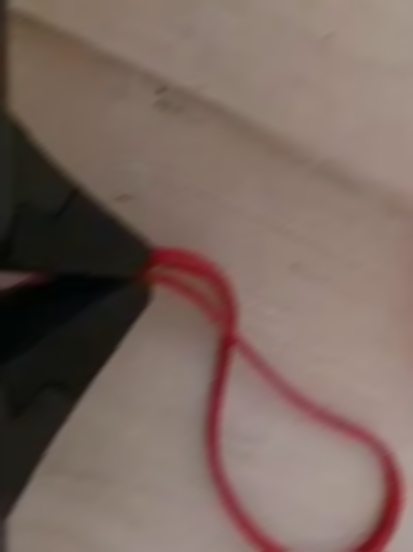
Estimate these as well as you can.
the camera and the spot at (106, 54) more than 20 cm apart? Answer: No.
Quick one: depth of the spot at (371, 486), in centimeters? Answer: 11.0 cm.
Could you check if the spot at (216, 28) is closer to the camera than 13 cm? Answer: Yes.
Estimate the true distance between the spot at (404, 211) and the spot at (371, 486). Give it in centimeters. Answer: 5.0 cm.
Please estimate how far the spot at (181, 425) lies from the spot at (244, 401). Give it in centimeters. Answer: 1.2 cm.
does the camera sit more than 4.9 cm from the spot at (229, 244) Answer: Yes.
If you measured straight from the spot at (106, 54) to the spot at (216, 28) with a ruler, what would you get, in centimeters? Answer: 2.1 cm.
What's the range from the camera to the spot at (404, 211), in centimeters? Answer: 10.8 cm.
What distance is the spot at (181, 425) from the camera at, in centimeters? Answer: 10.7 cm.
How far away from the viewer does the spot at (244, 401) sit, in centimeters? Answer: 10.7 cm.
